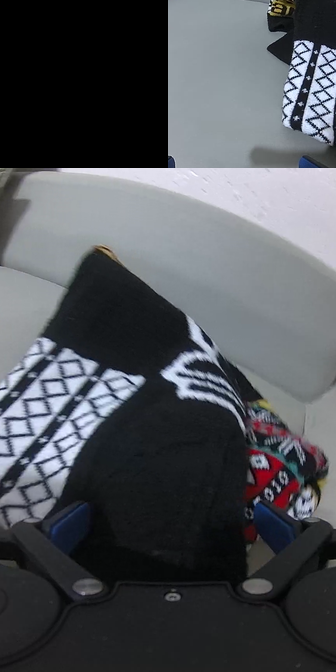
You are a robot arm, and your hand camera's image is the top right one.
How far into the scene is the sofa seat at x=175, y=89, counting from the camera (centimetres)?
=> About 34 centimetres from the camera.
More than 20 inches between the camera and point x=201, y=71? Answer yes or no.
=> no
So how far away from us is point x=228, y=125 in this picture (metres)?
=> Approximately 0.30 metres.
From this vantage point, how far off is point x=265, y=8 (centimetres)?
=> Looks like 53 centimetres.
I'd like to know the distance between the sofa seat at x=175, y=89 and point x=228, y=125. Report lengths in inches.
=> That's roughly 5 inches.
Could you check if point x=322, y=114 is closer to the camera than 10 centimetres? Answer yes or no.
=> no
